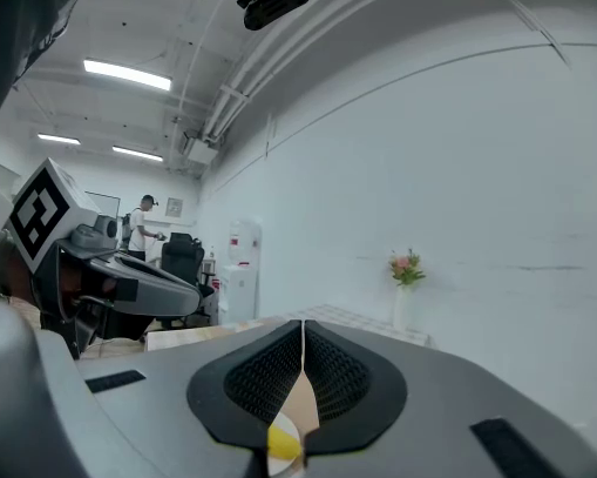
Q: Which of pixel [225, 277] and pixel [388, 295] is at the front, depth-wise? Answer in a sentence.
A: Measured from the camera, the closer of pixel [225, 277] and pixel [388, 295] is pixel [388, 295].
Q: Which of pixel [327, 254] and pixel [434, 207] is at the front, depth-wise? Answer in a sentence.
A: Measured from the camera, the closer of pixel [327, 254] and pixel [434, 207] is pixel [434, 207].
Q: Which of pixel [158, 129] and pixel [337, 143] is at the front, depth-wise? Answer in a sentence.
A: Measured from the camera, the closer of pixel [158, 129] and pixel [337, 143] is pixel [337, 143].
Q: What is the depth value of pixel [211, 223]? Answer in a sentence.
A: Relative to the camera, pixel [211, 223] sits at a depth of 312.9 cm.
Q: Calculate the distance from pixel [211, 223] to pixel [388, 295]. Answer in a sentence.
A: The actual distance between pixel [211, 223] and pixel [388, 295] is close to 317.1 cm.
